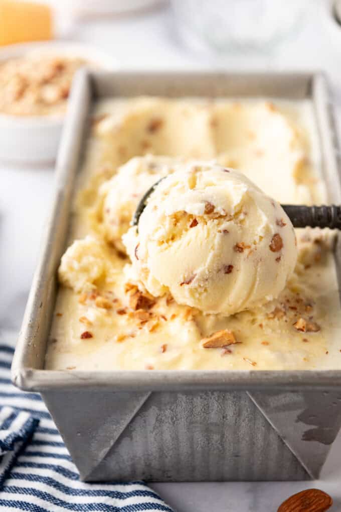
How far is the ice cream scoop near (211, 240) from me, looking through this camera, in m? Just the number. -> 0.350
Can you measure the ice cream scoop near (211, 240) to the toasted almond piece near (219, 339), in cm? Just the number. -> 3.4
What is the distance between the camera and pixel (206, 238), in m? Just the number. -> 0.350
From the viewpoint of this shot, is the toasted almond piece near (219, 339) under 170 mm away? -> no
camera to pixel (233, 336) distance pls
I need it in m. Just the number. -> 0.356
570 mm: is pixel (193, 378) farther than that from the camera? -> no
